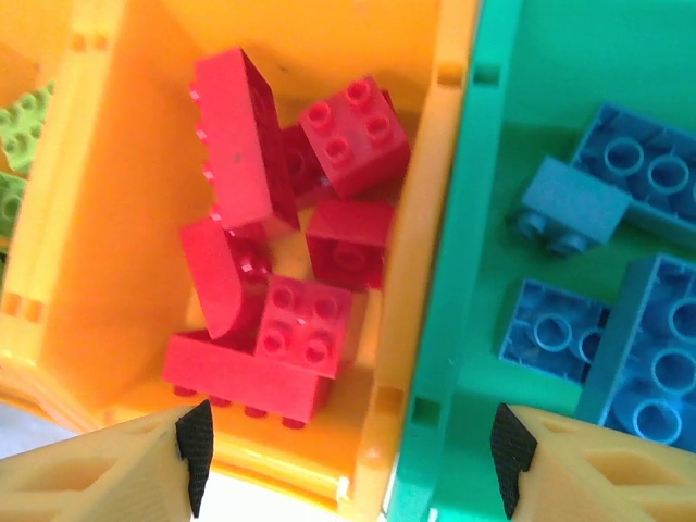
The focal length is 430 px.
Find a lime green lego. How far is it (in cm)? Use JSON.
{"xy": [23, 119], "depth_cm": 20.9}
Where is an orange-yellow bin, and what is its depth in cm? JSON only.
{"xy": [98, 294], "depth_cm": 14.7}
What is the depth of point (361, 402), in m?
0.18
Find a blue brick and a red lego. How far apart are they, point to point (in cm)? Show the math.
Blue brick: at (555, 331), depth ≈ 15.5 cm
Red lego: at (353, 131), depth ≈ 15.1 cm
Gap in the image plane ≈ 10.2 cm
Depth gap = 15.5 - 15.1 = 0.4 cm
Total distance = √(gap in the image plane² + depth gap²) = √(10.2² + 0.4²) = 10.2 cm
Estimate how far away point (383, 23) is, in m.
0.14
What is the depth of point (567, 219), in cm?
14.6
